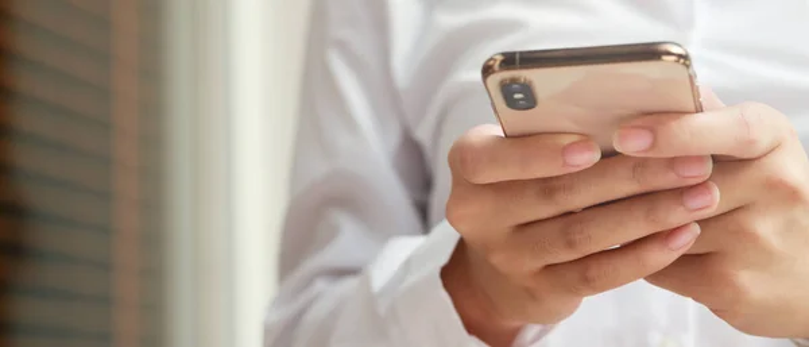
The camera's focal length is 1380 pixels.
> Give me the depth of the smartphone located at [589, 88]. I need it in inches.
Approximately 19.7 inches.
